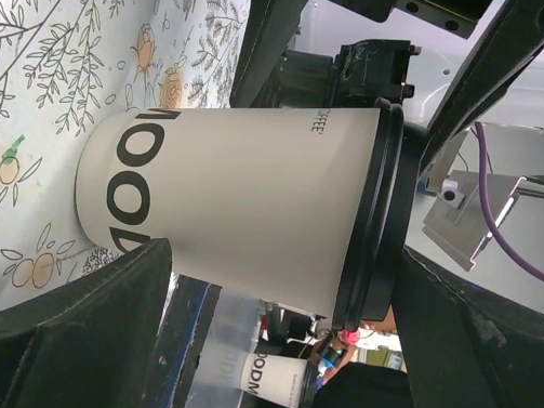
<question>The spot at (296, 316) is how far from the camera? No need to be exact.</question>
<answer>44 inches.</answer>
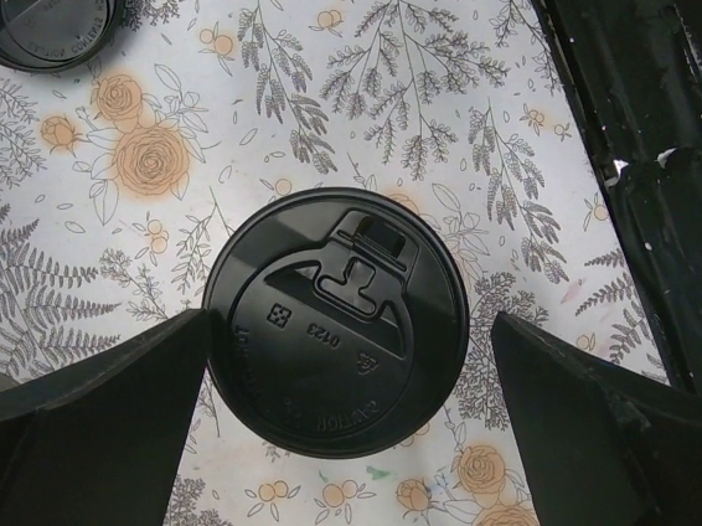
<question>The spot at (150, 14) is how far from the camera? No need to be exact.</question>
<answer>11 inches.</answer>
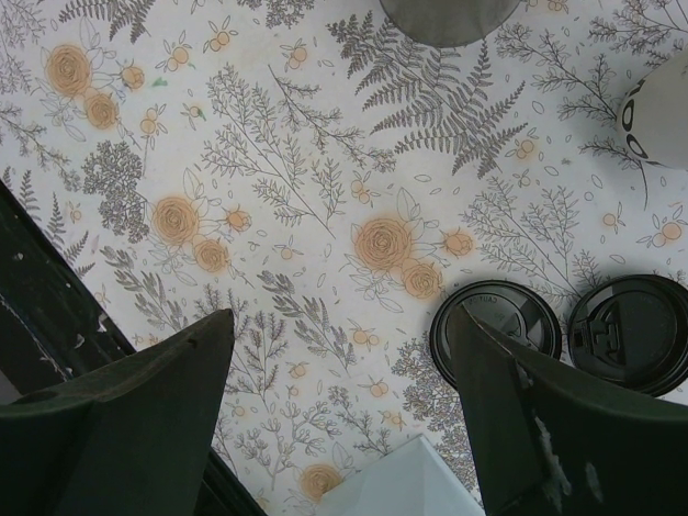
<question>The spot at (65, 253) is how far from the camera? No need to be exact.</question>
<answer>15 inches.</answer>
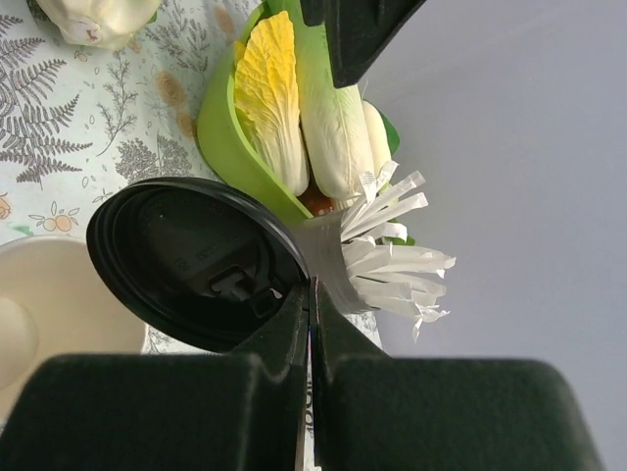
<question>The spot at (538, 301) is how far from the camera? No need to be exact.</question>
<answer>24 inches.</answer>
